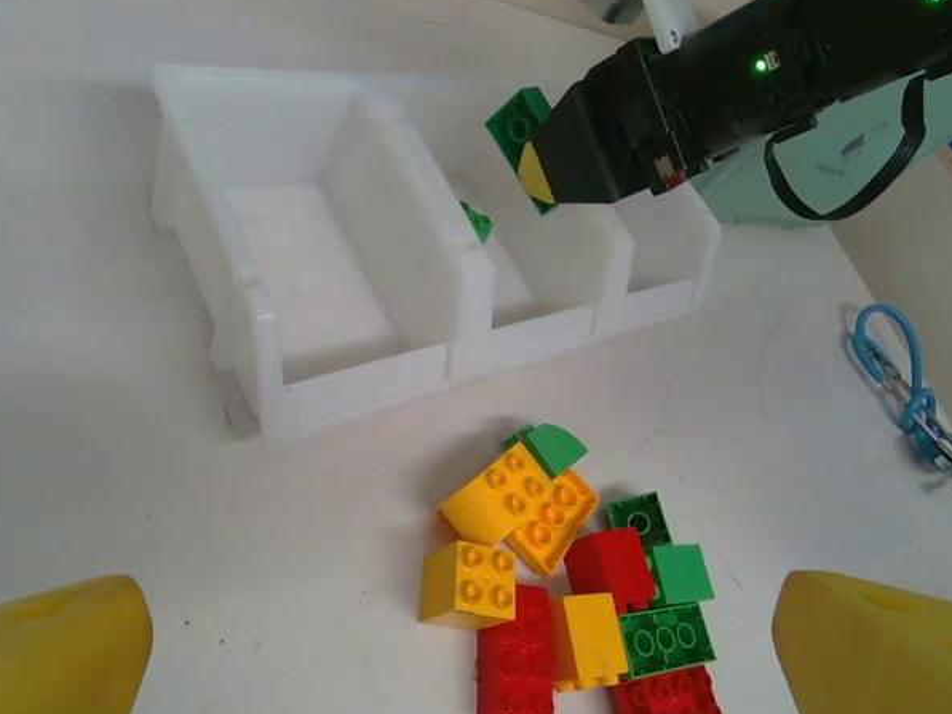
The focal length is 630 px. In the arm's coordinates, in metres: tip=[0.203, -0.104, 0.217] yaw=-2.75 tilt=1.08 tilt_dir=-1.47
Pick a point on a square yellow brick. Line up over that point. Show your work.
Square yellow brick: at (503, 497)
Going straight down, the gripper lands at: (221, 703)
Offset right in the picture: about 0.114 m
Offset up in the picture: about 0.093 m
Picture right, in the arm's axes = (cos(yaw), sin(yaw)) = (cos(-2.75), sin(-2.75)) = (-0.924, -0.382)
Picture up, in the arm's axes = (-sin(yaw), cos(yaw)) = (0.382, -0.924)
Move = offset right * picture right + offset up * picture up = 0.114 * (-0.924, -0.382) + 0.093 * (0.382, -0.924) = (-0.070, -0.129) m
New position = tip + move = (0.203, -0.104) + (-0.070, -0.129) = (0.133, -0.233) m
Length of the move = sqrt((-0.070)^2 + (-0.129)^2) = 0.147 m
Lined up before the move (within 0.02 m)? 0.147 >= 0.02, so no
